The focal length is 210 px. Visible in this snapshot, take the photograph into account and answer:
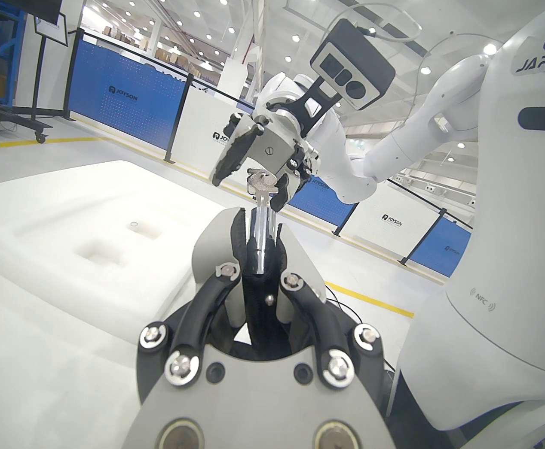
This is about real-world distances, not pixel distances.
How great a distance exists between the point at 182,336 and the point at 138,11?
5.67m

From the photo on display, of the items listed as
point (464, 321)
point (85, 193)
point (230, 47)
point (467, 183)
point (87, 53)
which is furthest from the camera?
point (467, 183)

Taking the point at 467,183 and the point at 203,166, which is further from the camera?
the point at 467,183

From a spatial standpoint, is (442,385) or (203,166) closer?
(442,385)

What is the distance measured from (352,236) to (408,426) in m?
3.32

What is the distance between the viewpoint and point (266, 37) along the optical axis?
5.09 meters

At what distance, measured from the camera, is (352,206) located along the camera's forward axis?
3.30 meters

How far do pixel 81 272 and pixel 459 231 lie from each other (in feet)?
15.36

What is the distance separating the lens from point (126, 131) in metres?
2.73

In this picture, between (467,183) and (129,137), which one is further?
(467,183)

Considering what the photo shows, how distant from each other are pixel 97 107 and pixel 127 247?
11.761ft

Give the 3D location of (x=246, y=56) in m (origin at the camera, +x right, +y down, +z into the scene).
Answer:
(-0.603, -3.939, 4.724)

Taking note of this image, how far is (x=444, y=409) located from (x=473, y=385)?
7.7cm

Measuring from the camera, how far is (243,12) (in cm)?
438.7

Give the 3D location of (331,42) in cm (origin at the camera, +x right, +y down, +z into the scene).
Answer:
(4.6, -14.2, 15.8)

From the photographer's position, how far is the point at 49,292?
0.18 meters

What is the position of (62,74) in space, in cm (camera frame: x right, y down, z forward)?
(-271.4, -197.2, 229.8)

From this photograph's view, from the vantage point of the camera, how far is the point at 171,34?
172.15 inches

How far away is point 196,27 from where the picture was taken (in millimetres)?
4484

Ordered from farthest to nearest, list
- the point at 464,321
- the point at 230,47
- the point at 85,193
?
the point at 230,47
the point at 85,193
the point at 464,321

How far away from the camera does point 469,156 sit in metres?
5.23

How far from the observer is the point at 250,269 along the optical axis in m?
0.11

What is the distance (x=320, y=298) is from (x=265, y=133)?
0.577ft
